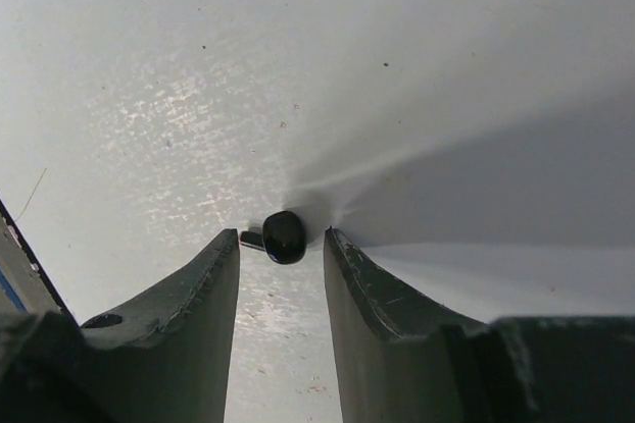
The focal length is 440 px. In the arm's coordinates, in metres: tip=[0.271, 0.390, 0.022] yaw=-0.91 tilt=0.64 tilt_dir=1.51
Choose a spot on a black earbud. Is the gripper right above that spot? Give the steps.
Black earbud: at (281, 240)
Going straight down, the gripper lands at: (287, 230)
Error right in the picture: about -0.002 m
Error up in the picture: about -0.003 m
Picture right, in the arm's axes = (cos(yaw), sin(yaw)) = (cos(-0.91), sin(-0.91)) = (0.614, -0.790)
Picture up, in the arm's axes = (-sin(yaw), cos(yaw)) = (0.790, 0.614)
Move = error right * picture right + error up * picture up = -0.002 * (0.614, -0.790) + (-0.003) * (0.790, 0.614) = (-0.004, 0.000) m
Target = tip + move = (0.271, 0.390) + (-0.004, 0.000) = (0.267, 0.390) m
Distance to move = sqrt((-0.004)^2 + 0.000^2) = 0.004 m
Lined up (within 0.02 m)? 0.004 < 0.02, so yes
